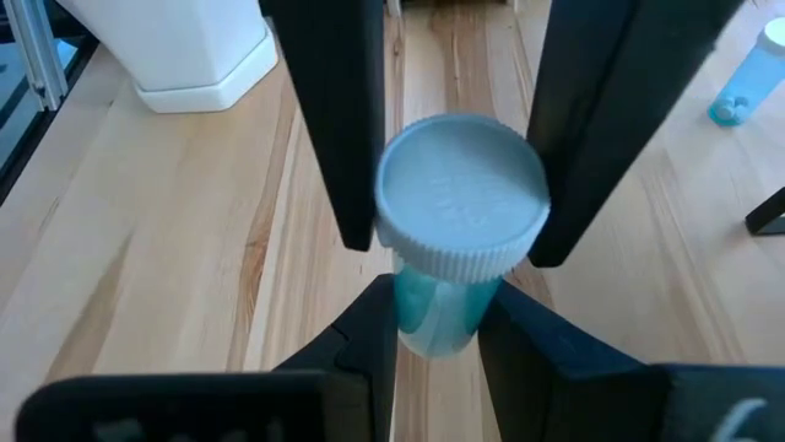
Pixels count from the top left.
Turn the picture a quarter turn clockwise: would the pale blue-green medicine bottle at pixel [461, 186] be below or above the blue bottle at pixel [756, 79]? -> above
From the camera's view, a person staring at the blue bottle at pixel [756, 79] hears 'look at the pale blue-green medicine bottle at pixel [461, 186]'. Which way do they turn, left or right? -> left
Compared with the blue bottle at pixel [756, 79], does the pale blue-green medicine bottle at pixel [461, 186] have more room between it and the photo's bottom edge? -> no
